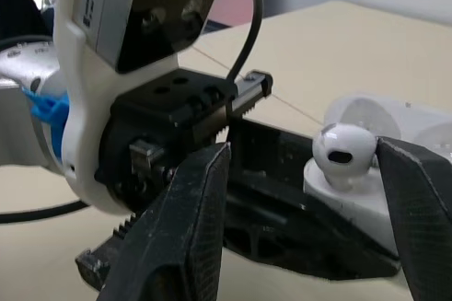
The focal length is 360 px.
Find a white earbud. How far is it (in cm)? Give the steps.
Position in the image: (343, 147)
Edges: (324, 128), (365, 174)
Apparent size = sqrt((365 - 324)^2 + (174 - 128)^2) = 62 px
Real size: about 1.7 cm
Distance = focal length * real size / apparent size = 360 * 1.7 / 62 = 9.9 cm
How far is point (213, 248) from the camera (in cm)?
7.3
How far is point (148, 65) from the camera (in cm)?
12.3
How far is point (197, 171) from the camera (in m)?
0.081
